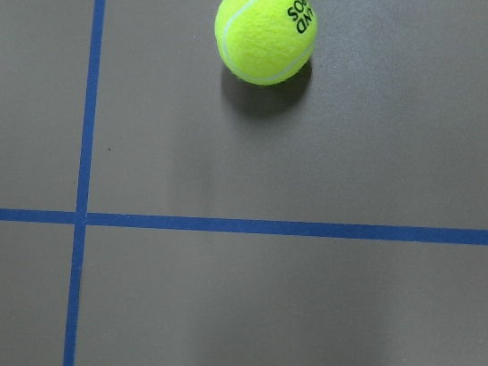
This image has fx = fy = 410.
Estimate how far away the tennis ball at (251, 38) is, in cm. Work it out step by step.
True span ≈ 6.4 cm
Edge pixels: (216, 38), (315, 38)
Span in pixels = 315 - 216 = 99 px
Distance from the camera = focal length · true span / span in pixels = 410 · 6.4 / 99 = 26.5 cm
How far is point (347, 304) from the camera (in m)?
0.29
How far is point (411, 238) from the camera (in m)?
0.28
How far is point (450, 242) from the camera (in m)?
0.28
